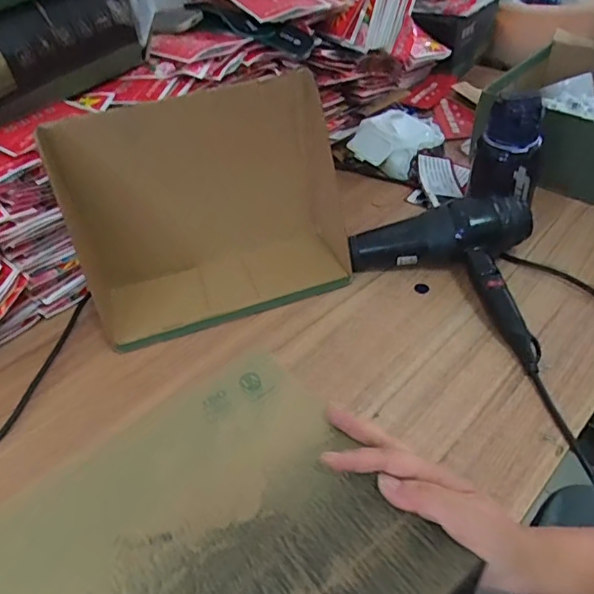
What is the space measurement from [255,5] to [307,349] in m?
0.548

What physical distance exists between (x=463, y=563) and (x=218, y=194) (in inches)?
20.17

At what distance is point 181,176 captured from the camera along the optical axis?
2.140 feet

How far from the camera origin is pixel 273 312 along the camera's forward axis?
677 mm

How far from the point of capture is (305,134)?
67.4cm

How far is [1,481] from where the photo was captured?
531 millimetres

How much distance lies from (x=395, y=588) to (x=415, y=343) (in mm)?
341

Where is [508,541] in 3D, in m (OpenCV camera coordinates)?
(0.136, 0.157, 0.330)

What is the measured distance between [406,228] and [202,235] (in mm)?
277

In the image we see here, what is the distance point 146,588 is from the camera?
1.078 feet

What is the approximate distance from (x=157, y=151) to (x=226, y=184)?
9.7 centimetres

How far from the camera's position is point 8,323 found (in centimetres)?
67.5

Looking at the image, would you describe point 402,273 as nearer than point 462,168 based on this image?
Yes

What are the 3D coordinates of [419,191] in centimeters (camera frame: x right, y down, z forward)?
(20.1, -17.2, 84.5)

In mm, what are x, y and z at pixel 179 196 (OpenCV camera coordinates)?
(-152, -130, 664)

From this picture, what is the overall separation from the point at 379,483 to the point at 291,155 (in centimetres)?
45.6

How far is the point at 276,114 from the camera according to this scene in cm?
64.2

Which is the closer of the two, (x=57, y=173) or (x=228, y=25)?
(x=57, y=173)

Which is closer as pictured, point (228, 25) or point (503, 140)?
point (503, 140)

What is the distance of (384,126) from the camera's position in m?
0.891

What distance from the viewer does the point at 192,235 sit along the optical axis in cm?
69.6

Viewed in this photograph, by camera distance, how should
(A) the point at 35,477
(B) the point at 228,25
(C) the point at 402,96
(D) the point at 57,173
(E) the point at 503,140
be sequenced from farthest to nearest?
(C) the point at 402,96 > (B) the point at 228,25 > (E) the point at 503,140 > (D) the point at 57,173 > (A) the point at 35,477

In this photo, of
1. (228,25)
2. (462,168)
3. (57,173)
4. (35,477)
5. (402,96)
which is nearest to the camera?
(35,477)
